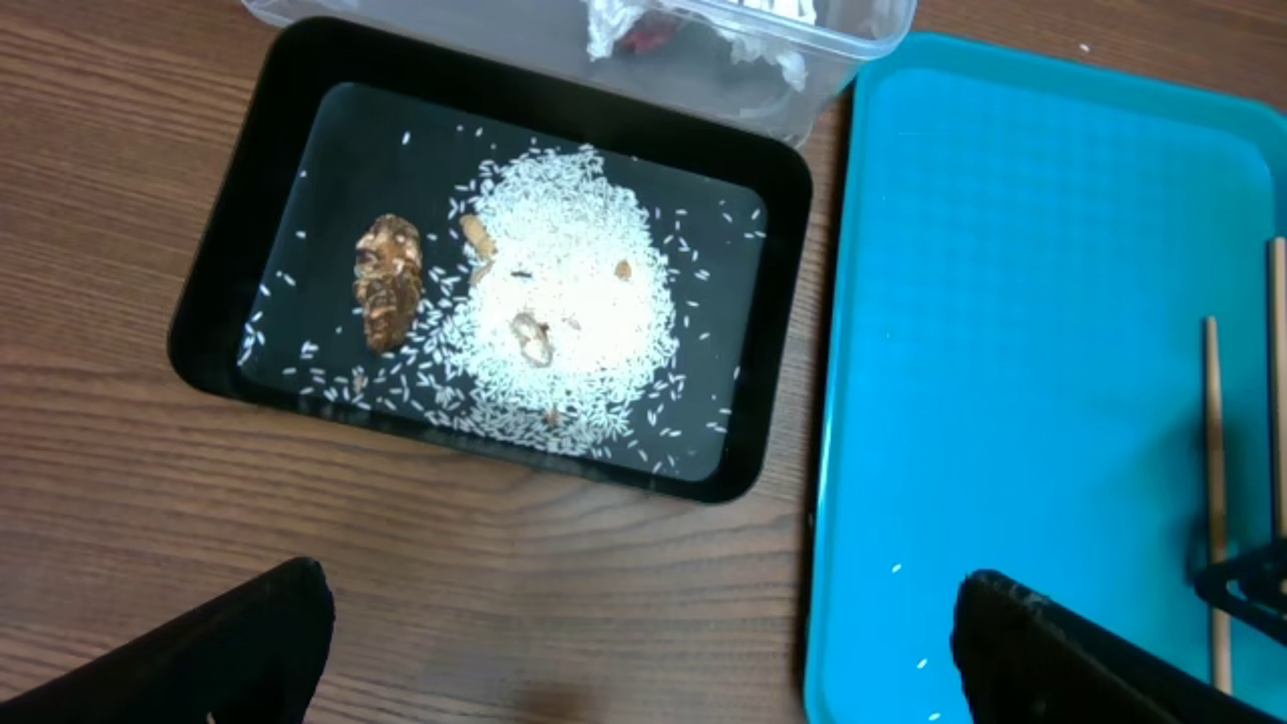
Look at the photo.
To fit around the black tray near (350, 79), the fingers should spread 19 centimeters.
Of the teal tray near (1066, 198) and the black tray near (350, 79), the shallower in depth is the black tray.
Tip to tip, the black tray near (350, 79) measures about 27 centimeters.
